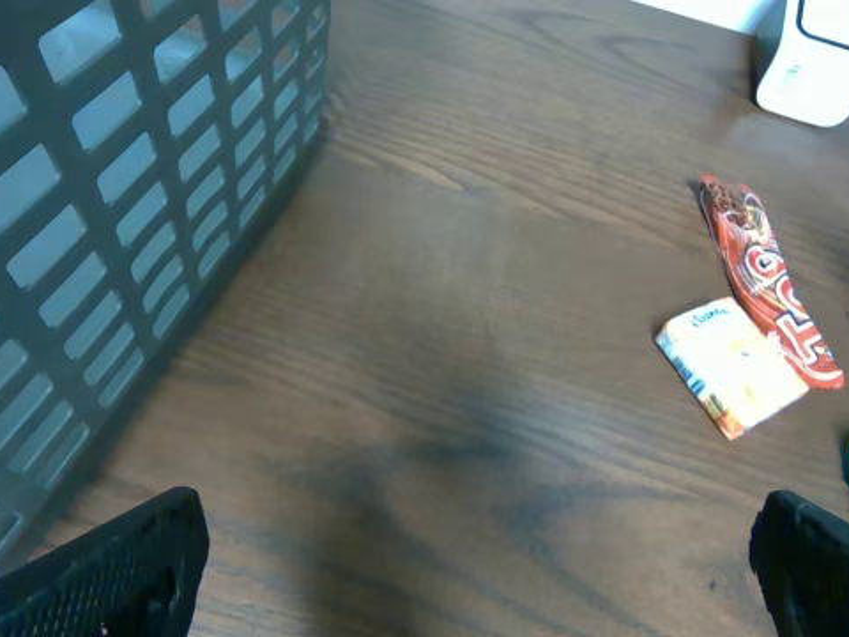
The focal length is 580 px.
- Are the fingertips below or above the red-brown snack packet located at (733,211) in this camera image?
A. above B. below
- B. below
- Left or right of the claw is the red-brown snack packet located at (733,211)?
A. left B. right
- B. right
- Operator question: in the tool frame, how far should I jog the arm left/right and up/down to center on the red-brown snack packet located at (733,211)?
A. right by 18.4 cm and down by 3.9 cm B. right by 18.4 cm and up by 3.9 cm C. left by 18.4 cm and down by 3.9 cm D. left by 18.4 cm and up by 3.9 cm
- A. right by 18.4 cm and down by 3.9 cm
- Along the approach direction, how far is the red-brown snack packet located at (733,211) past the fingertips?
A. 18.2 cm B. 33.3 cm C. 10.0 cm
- B. 33.3 cm
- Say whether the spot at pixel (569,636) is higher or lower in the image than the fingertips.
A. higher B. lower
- B. lower
